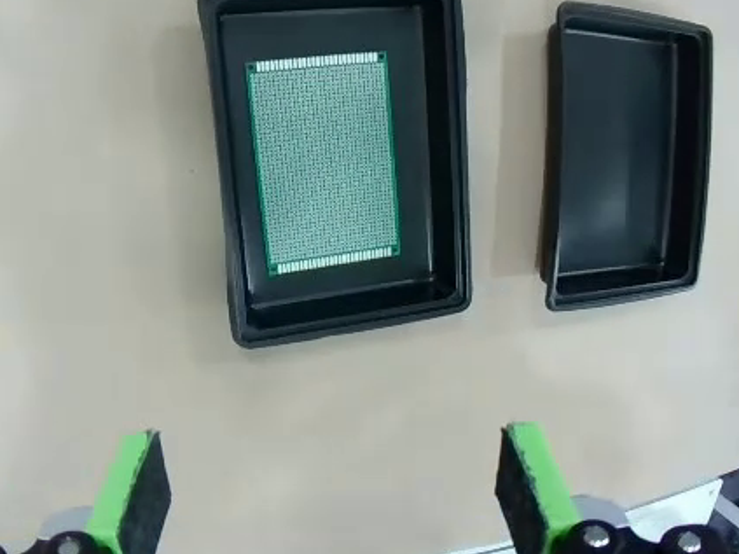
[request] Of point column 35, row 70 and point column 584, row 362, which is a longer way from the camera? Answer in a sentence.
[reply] Between point column 584, row 362 and point column 35, row 70, the one that lies farther from the camera is point column 584, row 362.
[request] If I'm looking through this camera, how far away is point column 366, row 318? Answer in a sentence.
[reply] The estimated depth of point column 366, row 318 from the camera is 13.8 inches.
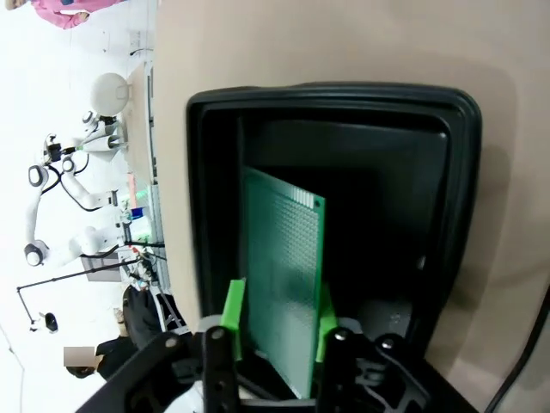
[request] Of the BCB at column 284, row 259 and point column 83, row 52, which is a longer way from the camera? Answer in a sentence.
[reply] Between point column 83, row 52 and the BCB at column 284, row 259, the one that lies farther from the camera is point column 83, row 52.
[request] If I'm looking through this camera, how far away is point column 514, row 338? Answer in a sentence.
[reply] The estimated depth of point column 514, row 338 from the camera is 3.5 inches.
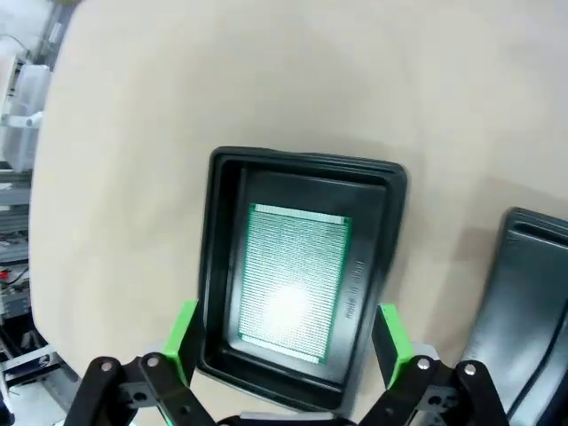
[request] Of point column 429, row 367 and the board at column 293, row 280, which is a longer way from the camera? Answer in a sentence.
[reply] Between the board at column 293, row 280 and point column 429, row 367, the one that lies farther from the camera is the board at column 293, row 280.
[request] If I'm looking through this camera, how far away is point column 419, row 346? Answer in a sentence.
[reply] The estimated depth of point column 419, row 346 from the camera is 4.2 inches.
